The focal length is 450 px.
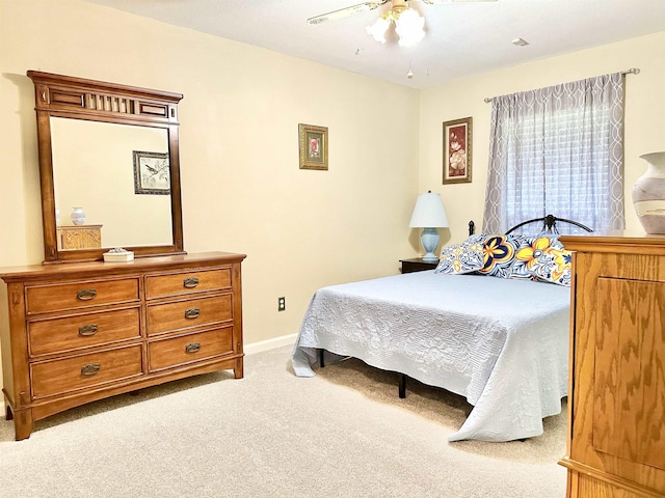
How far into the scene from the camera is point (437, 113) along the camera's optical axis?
4.89 m

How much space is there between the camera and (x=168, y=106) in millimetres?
3164

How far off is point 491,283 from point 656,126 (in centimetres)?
177

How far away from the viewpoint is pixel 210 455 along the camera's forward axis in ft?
7.20

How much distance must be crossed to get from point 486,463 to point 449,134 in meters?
3.54

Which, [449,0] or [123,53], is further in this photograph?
[123,53]

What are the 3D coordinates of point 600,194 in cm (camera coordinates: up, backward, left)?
(45, -373, -221)

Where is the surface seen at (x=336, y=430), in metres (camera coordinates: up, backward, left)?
(-0.98, -2.45, -0.02)

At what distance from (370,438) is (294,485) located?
544 millimetres

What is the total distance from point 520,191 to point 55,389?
3.93 meters

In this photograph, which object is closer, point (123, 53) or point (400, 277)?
point (123, 53)

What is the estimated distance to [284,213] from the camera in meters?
3.94

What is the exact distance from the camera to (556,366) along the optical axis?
7.80 feet

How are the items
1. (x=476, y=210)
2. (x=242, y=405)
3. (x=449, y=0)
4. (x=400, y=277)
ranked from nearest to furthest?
(x=449, y=0) → (x=242, y=405) → (x=400, y=277) → (x=476, y=210)

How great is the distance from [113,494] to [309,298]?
246 centimetres

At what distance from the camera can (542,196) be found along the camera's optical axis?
4.09 meters

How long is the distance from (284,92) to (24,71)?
6.13ft

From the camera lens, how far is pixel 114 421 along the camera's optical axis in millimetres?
2566

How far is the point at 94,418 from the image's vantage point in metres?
2.61

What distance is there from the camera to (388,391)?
2986mm

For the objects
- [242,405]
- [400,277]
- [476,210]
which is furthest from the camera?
[476,210]

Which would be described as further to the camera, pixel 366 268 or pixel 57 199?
pixel 366 268

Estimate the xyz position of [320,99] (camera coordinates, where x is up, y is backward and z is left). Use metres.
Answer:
(1.37, -4.14, 0.11)
